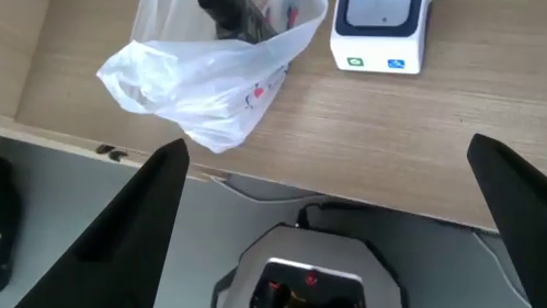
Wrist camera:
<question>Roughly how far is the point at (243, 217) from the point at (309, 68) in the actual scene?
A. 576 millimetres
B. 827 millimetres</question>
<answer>B</answer>
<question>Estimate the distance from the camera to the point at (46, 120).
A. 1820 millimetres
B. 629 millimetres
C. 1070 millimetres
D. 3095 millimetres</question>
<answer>B</answer>
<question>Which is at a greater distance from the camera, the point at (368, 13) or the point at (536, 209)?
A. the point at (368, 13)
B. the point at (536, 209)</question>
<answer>A</answer>
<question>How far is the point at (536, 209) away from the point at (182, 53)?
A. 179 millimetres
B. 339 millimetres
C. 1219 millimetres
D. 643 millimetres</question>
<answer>B</answer>
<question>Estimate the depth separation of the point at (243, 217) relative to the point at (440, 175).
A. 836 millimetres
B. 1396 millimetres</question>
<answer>A</answer>
